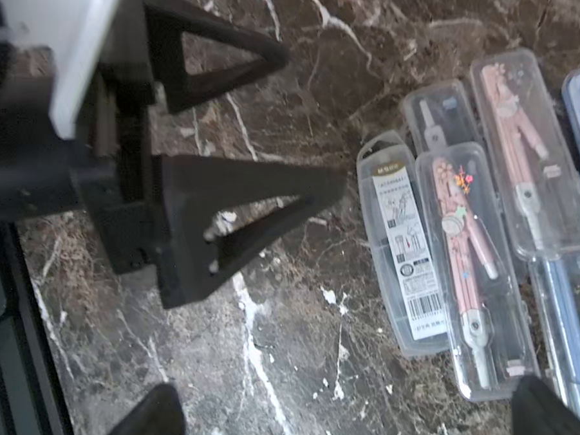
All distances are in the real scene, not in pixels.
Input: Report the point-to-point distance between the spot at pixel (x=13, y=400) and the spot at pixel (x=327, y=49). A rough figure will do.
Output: 37 centimetres.
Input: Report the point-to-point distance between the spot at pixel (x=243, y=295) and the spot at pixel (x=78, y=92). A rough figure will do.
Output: 21 centimetres.
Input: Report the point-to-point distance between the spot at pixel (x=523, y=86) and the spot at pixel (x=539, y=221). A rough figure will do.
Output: 9 centimetres.
